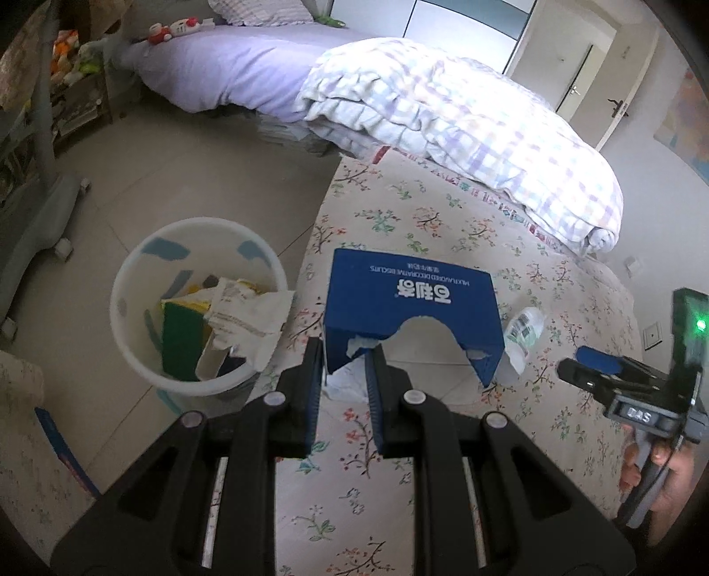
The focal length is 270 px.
Prompt: Between the spot at pixel column 445, row 337 and the spot at pixel column 214, row 237, which is nearer the lens? Tell me briefly.
Response: The spot at pixel column 445, row 337, I think.

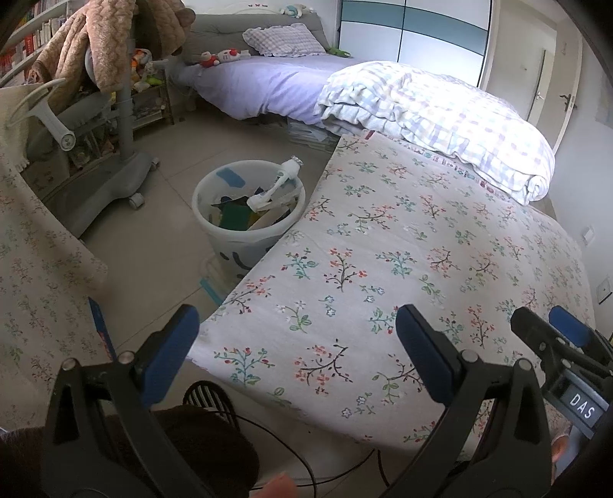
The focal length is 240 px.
Prompt: Between the spot at pixel column 397, row 423 and the spot at pixel column 133, row 95, which is nearer the lens? Tell me briefly.
Response: The spot at pixel column 397, row 423, I think.

